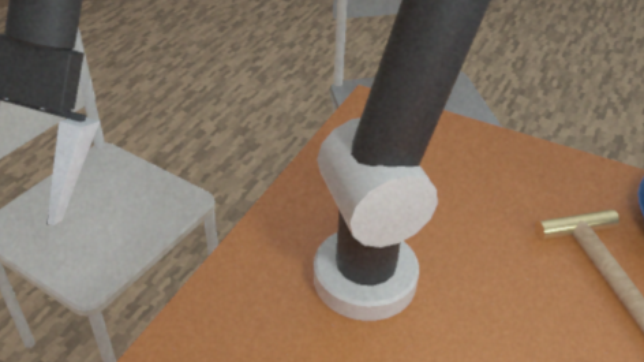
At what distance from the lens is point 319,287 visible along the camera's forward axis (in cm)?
82.8

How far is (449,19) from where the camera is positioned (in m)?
0.600

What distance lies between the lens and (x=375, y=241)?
73.6 centimetres

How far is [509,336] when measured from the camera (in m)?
0.809

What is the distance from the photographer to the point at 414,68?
63.2cm

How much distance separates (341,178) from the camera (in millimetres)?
720
